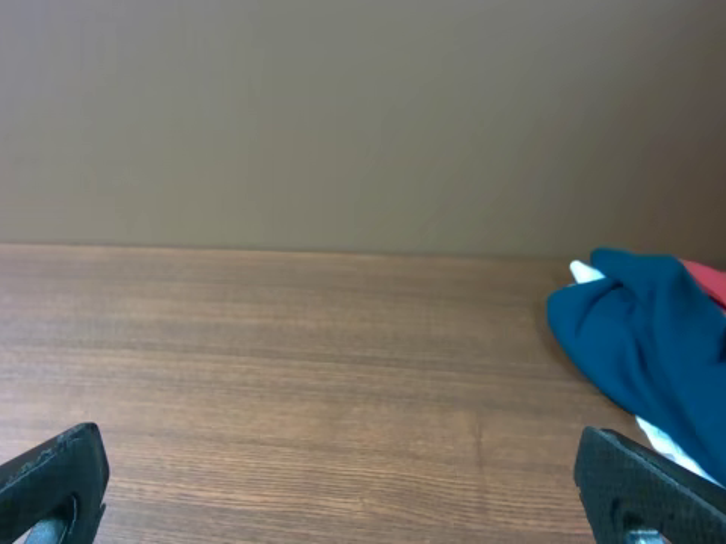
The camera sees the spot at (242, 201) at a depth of 0.609 m.
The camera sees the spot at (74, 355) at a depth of 0.430 m.
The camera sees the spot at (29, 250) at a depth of 0.632 m.
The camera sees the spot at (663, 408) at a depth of 0.345 m.
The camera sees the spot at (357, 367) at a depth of 0.420 m.
